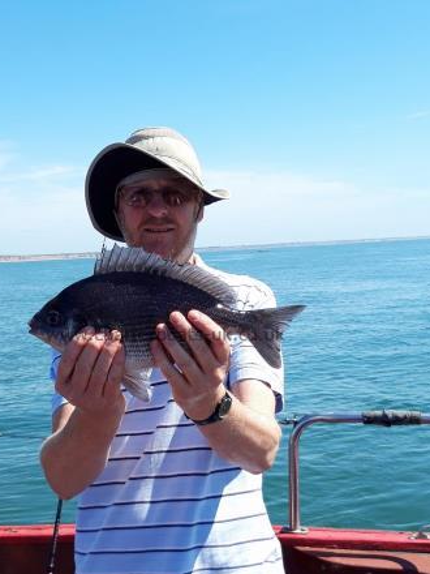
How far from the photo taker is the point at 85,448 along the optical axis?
2.41 metres

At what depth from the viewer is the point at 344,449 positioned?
723 inches

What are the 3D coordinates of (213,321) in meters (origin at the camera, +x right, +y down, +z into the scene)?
(-0.01, 0.12, 2.57)

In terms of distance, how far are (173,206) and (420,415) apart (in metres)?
2.37

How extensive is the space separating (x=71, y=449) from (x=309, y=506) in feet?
42.6

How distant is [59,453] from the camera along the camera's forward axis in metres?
2.44

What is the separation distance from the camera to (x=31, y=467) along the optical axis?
738 inches

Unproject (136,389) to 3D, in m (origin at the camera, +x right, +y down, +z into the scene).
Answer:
(-0.27, 0.35, 2.53)

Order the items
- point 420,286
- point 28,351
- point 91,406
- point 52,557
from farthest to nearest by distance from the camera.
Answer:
point 420,286
point 28,351
point 52,557
point 91,406

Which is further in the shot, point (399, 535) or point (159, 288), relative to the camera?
point (399, 535)

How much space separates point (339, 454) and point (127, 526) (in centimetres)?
1617

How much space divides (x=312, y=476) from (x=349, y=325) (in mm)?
26472

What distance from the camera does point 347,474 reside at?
1651 cm

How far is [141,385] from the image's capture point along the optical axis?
8.36 ft

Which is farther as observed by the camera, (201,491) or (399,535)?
(399,535)

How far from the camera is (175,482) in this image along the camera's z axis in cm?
249

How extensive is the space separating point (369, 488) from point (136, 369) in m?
13.9

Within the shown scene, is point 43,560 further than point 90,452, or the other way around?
point 43,560

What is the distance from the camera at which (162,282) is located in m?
2.76

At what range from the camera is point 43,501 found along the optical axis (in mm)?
16149

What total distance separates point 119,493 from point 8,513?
46.4 feet

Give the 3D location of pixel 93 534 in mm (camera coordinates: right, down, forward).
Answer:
(-416, 845, 2508)

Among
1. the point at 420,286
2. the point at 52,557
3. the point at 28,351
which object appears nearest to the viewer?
the point at 52,557
